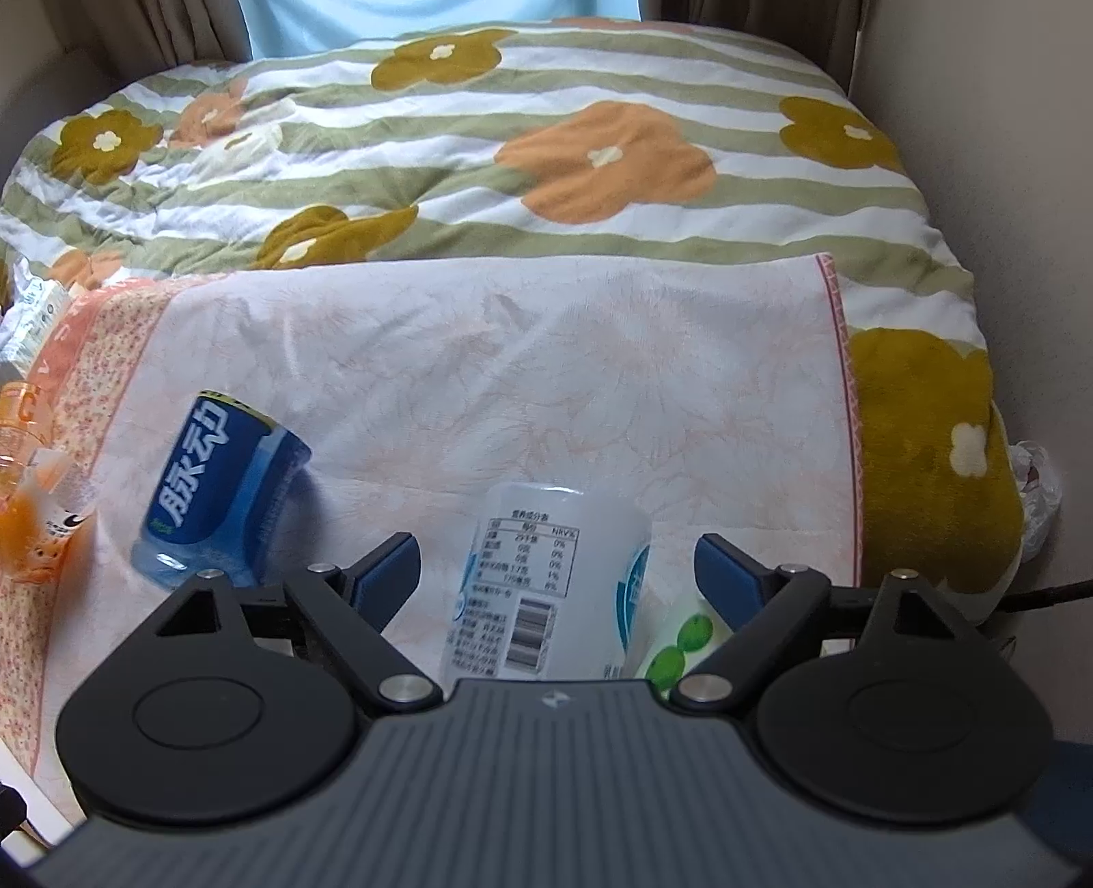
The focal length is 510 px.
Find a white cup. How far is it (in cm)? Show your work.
Location: (555, 562)
Opposite edges: (464, 577), (633, 614)
Size in the image = √((633 − 464)² + (614 − 577)²) = 173 px
Physical size ≈ 5.5 cm
Distance from the camera = focal length × physical size ÷ size in the image = 510 × 5.5 ÷ 173 = 16.2 cm
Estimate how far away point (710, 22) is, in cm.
88.4
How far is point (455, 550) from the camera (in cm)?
20.9
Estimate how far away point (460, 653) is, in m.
0.143
